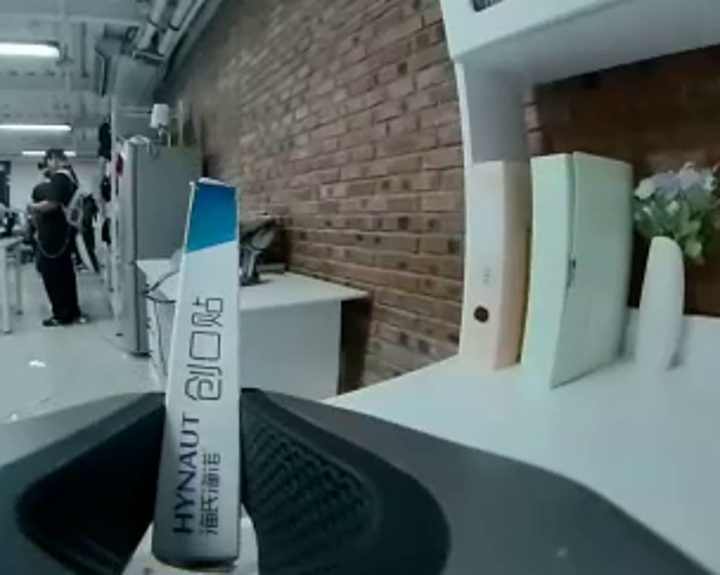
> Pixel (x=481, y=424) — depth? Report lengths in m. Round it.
It's 0.47 m away.
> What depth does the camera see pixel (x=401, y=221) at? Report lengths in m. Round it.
1.15 m or so.
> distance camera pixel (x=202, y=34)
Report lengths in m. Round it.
It's 2.18 m away.
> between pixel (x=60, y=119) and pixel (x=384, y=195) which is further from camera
Pixel (x=60, y=119), it's more distant.
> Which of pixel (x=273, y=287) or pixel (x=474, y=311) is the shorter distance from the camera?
Pixel (x=474, y=311) is closest.
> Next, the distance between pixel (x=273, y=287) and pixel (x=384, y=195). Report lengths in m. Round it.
That's roughly 0.50 m.
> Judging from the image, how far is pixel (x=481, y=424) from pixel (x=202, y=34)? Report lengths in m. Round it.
Estimated: 3.02 m.
